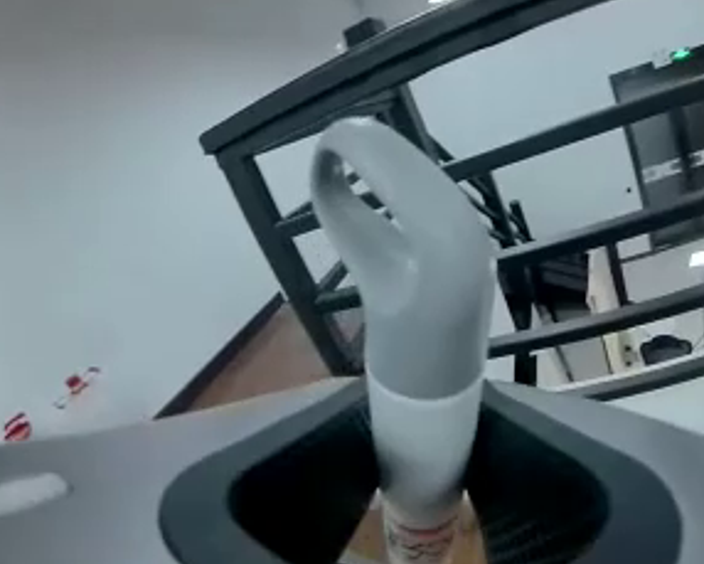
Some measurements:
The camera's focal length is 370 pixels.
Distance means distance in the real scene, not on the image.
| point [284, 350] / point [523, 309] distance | 2.24 meters. |
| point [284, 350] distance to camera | 2.39 meters. |
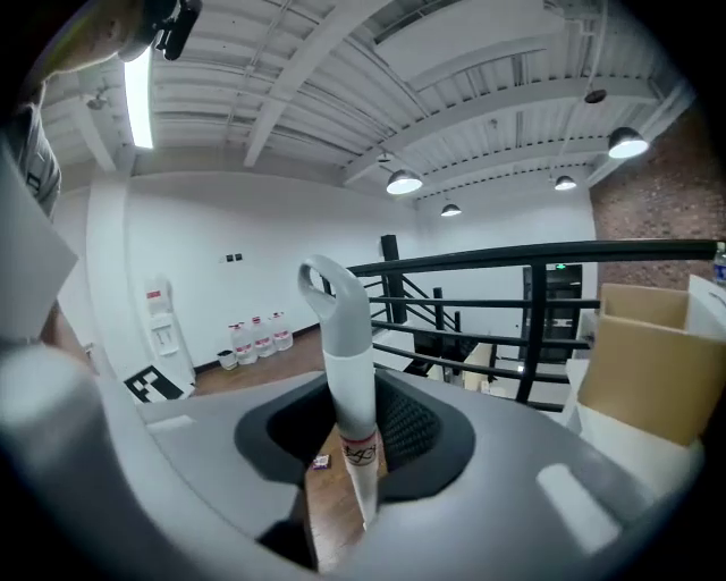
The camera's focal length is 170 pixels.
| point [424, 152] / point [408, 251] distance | 3.02 meters. |
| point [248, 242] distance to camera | 2.18 meters. |
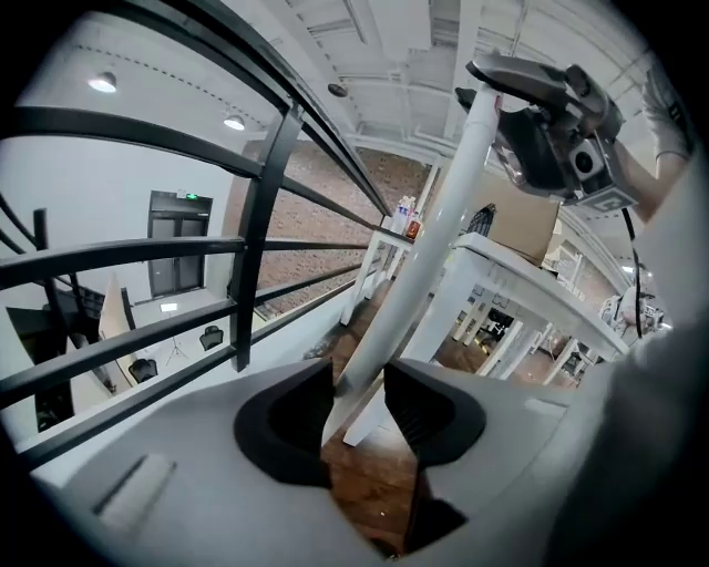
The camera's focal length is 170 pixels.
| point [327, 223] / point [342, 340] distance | 3.06 meters. |
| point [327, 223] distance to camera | 3.60 meters. |
